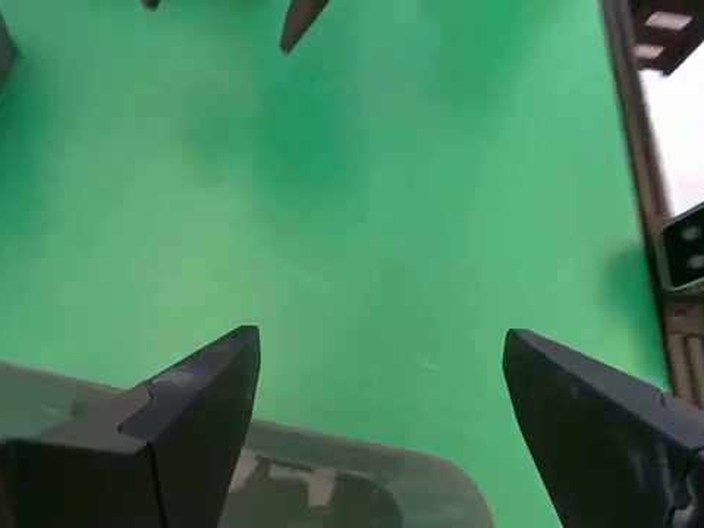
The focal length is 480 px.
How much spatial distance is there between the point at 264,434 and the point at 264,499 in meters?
0.029

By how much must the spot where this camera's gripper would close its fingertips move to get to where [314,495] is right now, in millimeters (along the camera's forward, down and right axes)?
(111, 88, -22)

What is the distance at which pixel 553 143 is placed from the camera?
1.106 feet

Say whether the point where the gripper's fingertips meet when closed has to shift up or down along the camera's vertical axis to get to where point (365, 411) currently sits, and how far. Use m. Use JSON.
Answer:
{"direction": "down", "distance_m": 0.055}

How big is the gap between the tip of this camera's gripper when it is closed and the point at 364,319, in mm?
152

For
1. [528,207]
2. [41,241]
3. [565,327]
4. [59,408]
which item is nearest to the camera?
[59,408]

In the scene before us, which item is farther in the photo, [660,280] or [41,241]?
[660,280]

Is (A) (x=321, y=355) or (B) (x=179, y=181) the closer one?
(A) (x=321, y=355)

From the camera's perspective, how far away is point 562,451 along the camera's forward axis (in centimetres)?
8.2

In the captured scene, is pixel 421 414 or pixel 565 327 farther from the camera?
pixel 565 327

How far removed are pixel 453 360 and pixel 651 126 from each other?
0.802 ft

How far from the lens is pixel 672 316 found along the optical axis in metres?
0.286

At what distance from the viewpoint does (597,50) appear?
15.16 inches

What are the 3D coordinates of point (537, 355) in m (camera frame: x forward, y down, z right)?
(0.089, 0.017, 0.034)

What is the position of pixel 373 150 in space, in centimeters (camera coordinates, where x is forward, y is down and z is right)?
(31.1, -7.4, 1.3)

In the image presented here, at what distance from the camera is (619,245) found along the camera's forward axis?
309 mm

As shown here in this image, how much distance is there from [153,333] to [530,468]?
0.672 ft

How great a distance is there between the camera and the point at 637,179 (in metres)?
0.334

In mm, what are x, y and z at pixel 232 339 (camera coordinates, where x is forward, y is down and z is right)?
(97, 16, -25)

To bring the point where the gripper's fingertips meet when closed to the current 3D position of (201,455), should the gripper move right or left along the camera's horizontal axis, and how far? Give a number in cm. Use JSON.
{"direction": "left", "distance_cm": 2.9}

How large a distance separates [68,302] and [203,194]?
9.5 cm

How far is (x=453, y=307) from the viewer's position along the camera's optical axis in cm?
27.3

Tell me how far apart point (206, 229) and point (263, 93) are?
0.109 metres

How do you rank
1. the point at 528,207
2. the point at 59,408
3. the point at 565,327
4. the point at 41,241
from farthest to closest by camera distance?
the point at 528,207 > the point at 565,327 > the point at 41,241 > the point at 59,408

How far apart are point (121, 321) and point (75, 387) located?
3.8 centimetres

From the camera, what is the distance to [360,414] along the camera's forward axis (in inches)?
9.46

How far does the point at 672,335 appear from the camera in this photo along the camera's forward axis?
284mm
